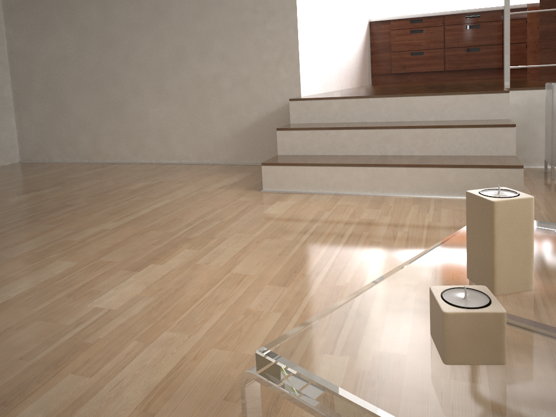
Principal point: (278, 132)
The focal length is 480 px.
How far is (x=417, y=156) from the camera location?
7.79 ft

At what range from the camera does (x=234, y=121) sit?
10.8ft

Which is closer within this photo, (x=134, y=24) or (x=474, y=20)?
(x=134, y=24)

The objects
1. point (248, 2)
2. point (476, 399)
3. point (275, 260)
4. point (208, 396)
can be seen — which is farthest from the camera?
point (248, 2)

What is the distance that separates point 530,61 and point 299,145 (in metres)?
2.66

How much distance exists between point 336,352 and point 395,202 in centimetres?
162

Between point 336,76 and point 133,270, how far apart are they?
2904mm

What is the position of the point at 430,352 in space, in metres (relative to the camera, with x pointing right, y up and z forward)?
(0.17, -0.25, 0.54)

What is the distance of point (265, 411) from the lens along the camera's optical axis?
0.82 meters

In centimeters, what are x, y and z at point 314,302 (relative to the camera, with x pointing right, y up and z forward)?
(9, -43, 121)

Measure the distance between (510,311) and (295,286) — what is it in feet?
2.49

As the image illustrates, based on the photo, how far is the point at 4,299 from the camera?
1322 millimetres

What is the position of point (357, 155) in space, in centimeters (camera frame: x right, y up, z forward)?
(42, -12, 252)

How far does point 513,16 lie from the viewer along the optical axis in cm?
526

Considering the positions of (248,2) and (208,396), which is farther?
(248,2)

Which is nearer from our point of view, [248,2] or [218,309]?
[218,309]

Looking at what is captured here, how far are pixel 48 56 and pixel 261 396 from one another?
11.7ft

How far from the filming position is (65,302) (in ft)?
4.21

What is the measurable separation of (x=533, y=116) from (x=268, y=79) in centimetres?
160

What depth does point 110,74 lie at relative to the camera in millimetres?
3587

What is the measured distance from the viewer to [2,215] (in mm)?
2254

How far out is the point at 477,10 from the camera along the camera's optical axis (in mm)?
5348

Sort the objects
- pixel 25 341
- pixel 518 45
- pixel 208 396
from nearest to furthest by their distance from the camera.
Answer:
pixel 208 396 → pixel 25 341 → pixel 518 45
